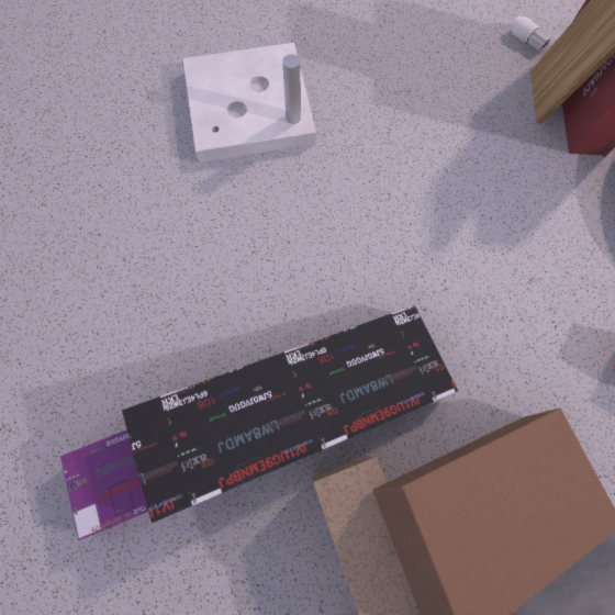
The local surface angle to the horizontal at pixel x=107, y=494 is 0°.
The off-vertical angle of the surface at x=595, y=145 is 0°.
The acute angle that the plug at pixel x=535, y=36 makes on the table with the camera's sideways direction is 49°.
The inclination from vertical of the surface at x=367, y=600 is 90°.
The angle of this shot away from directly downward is 18°.
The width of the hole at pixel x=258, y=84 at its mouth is 2cm.
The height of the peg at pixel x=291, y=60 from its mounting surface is 6cm.
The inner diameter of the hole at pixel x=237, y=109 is 2cm.
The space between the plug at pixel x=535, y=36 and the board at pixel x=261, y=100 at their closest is 21cm.
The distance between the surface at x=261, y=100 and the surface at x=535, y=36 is 26cm.
